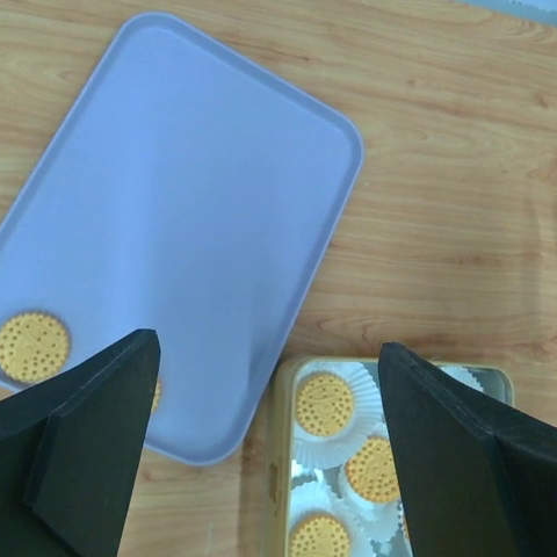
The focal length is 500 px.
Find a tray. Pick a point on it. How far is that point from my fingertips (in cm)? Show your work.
Where the fingertips would meet: pixel (266, 346), depth ≈ 14.9 cm
Tray: pixel (163, 234), depth ≈ 38.3 cm
Forward = object depth - fingertip depth = 38.3 - 14.9 = 23.4 cm
Right of the fingertips ≈ -8.0 cm
Down from the fingertips ≈ -5.6 cm
Straight-line distance = √(forward² + right² + down²) = √(23.4² + (-8.0)² + (-5.6)²) = 25.4 cm
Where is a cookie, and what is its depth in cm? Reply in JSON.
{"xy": [33, 335], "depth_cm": 34.3}
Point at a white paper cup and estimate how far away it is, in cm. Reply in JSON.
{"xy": [319, 451], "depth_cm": 37.9}
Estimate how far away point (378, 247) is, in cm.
43.5
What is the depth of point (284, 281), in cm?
40.4
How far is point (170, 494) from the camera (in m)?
0.365
